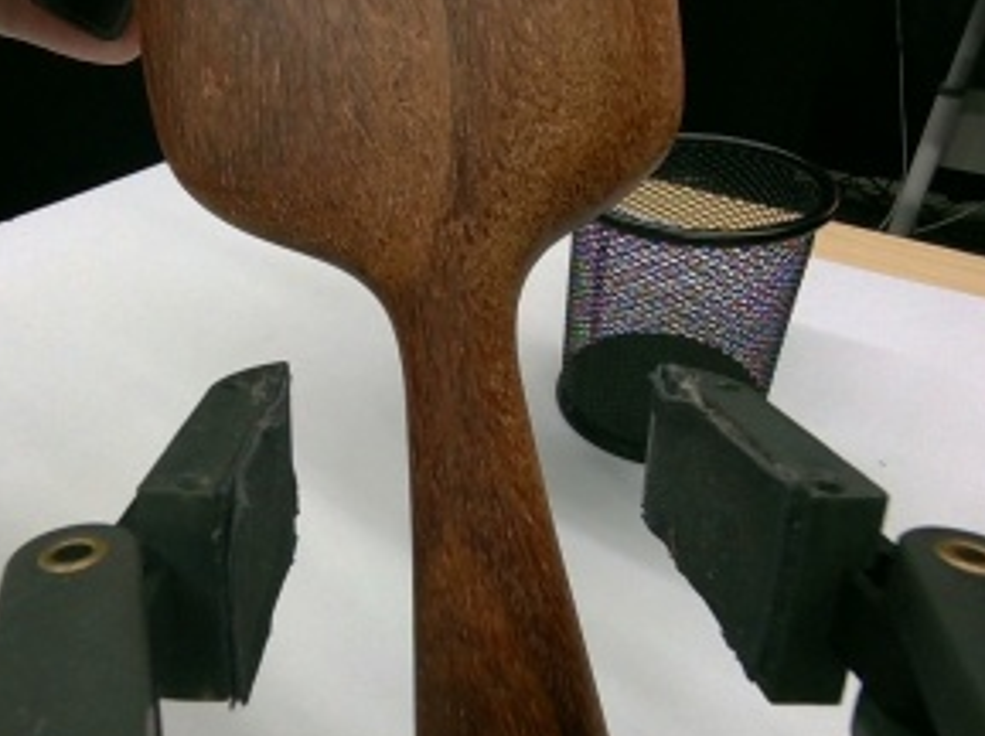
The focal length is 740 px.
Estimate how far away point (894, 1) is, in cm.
148.4
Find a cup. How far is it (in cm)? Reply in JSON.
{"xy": [686, 264], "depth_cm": 23.1}
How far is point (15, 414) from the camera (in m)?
0.329
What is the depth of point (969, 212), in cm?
168.6
